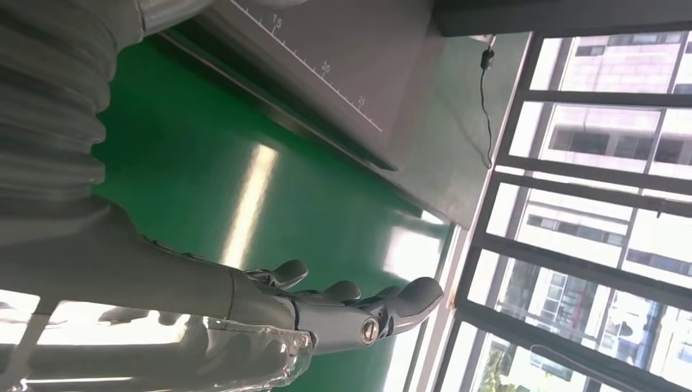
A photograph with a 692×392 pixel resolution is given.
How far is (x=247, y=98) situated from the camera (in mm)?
250

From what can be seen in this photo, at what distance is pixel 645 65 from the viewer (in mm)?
2235

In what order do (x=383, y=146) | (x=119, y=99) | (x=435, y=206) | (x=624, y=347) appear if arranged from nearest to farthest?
(x=119, y=99) → (x=383, y=146) → (x=435, y=206) → (x=624, y=347)

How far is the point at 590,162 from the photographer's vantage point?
220.8cm

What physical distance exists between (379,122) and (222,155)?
126 millimetres

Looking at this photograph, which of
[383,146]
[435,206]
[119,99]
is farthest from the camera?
[435,206]

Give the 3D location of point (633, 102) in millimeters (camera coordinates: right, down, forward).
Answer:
(1813, -616, 2184)

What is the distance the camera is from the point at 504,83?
1.895 feet

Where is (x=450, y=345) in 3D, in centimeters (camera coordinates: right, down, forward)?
(66.8, 91.2, 220.8)

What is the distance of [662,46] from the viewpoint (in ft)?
7.29

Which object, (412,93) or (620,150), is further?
(620,150)

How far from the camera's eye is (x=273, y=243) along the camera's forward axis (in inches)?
12.85

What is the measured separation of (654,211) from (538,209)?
0.58m

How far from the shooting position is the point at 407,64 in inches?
11.69

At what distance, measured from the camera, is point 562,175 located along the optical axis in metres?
2.23

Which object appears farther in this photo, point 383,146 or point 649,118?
point 649,118

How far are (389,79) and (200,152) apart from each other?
0.16 m

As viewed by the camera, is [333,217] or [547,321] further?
[547,321]

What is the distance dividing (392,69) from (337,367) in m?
0.37

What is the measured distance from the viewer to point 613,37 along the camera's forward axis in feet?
7.83

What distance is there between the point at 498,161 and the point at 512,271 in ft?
2.51

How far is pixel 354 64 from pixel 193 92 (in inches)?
4.41

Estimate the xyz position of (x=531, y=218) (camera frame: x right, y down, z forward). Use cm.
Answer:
(120.0, 11.5, 224.9)
